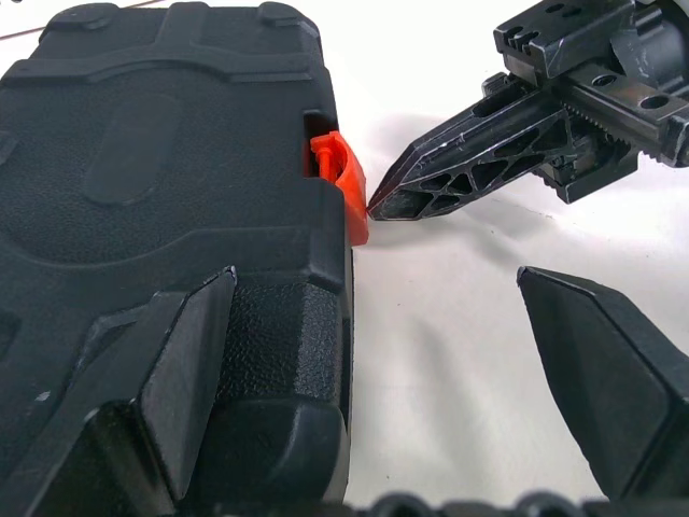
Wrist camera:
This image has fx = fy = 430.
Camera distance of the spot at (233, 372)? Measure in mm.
91 mm.
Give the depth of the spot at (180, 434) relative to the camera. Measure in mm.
69 mm.
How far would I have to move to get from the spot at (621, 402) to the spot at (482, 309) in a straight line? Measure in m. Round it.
0.11 m.
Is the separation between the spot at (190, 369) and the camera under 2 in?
Nope.
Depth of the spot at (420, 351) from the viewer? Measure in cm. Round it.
16 cm.
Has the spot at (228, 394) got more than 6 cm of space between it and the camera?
Yep.
